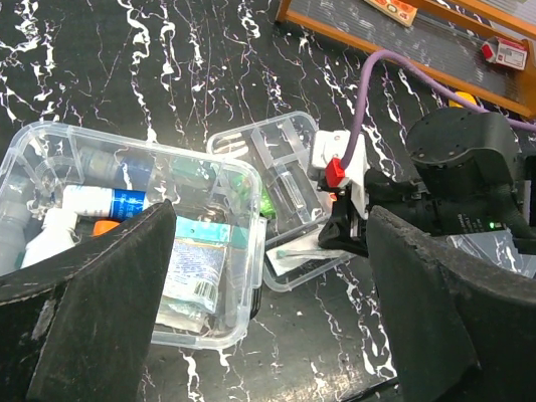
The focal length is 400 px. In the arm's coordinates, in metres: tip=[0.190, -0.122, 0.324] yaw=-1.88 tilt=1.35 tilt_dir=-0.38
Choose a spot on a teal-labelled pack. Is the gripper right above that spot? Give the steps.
Teal-labelled pack: pixel (195, 266)
Where the gripper would land: (188, 300)
Gap right in the picture ≈ 0.004 m
Gap up in the picture ≈ 0.033 m
Picture right, in the arm's axes = (cos(yaw), sin(yaw)) = (cos(-1.88), sin(-1.88)) = (-0.304, -0.953)
Picture up, in the arm's axes = (-sin(yaw), cos(yaw)) = (0.953, -0.304)
Move = gap right × picture right + gap up × picture up = 0.004 × (-0.304, -0.953) + 0.033 × (0.953, -0.304) = (0.030, -0.014) m
New position = tip + move = (0.190, -0.122) + (0.030, -0.014) = (0.220, -0.136) m
Length of the move = √(0.030² + (-0.014)²) = 0.033 m
Lined up (within 0.02 m)? 0.033 ≥ 0.02, so no
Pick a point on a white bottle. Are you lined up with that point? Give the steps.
White bottle: pixel (84, 204)
Where the gripper would land: (188, 300)
Gap right in the picture ≈ -0.112 m
Gap up in the picture ≈ 0.091 m
Picture right, in the arm's axes = (cos(yaw), sin(yaw)) = (cos(-1.88), sin(-1.88)) = (-0.304, -0.953)
Picture up, in the arm's axes = (-sin(yaw), cos(yaw)) = (0.953, -0.304)
Move = gap right × picture right + gap up × picture up = -0.112 × (-0.304, -0.953) + 0.091 × (0.953, -0.304) = (0.121, 0.079) m
New position = tip + move = (0.190, -0.122) + (0.121, 0.079) = (0.311, -0.043) m
Length of the move = √(0.121² + 0.079²) = 0.145 m
Lined up (within 0.02 m)? 0.145 ≥ 0.02, so no
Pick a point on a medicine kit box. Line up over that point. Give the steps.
Medicine kit box: pixel (19, 146)
Where the gripper would land: (188, 300)
Gap right in the picture ≈ -0.156 m
Gap up in the picture ≈ 0.105 m
Picture right, in the arm's axes = (cos(yaw), sin(yaw)) = (cos(-1.88), sin(-1.88)) = (-0.304, -0.953)
Picture up, in the arm's axes = (-sin(yaw), cos(yaw)) = (0.953, -0.304)
Move = gap right × picture right + gap up × picture up = -0.156 × (-0.304, -0.953) + 0.105 × (0.953, -0.304) = (0.147, 0.117) m
New position = tip + move = (0.190, -0.122) + (0.147, 0.117) = (0.337, -0.005) m
Length of the move = √(0.147² + 0.117²) = 0.188 m
Lined up to begin with (within 0.02 m)? 0.188 ≥ 0.02, so no
